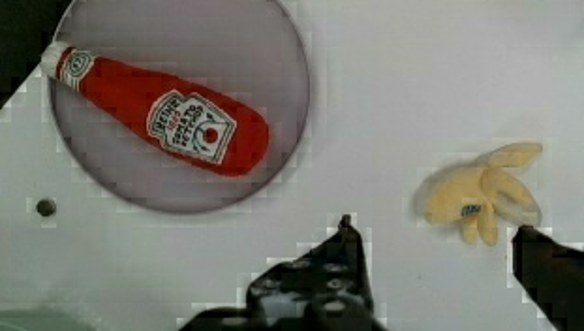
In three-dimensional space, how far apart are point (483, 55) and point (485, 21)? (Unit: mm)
33 millimeters
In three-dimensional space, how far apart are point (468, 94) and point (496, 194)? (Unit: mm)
100 millimeters
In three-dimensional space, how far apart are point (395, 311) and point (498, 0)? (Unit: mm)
318 millimeters
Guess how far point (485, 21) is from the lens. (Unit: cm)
55.1 centimeters
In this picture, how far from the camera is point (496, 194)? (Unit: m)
0.551 meters
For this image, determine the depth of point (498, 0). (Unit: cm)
55.1 centimeters
